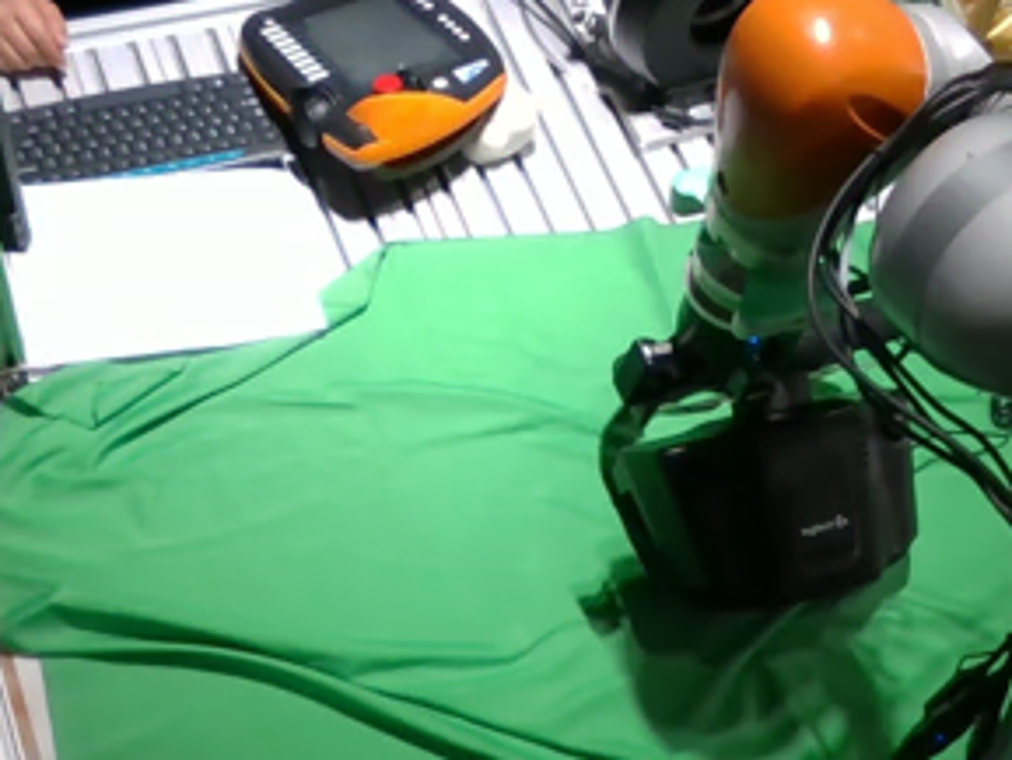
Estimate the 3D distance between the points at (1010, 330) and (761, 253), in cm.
28.8
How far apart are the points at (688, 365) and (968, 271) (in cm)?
42.9
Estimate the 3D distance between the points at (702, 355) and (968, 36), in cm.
32.4
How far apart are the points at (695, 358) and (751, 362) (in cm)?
5.5
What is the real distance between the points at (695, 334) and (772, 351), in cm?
12.1
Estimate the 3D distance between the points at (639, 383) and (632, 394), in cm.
1.4
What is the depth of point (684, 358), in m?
1.246
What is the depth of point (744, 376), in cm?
132.7
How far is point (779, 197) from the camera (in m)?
1.031
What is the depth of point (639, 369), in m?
1.245
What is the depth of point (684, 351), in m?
1.238
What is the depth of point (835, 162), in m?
0.987
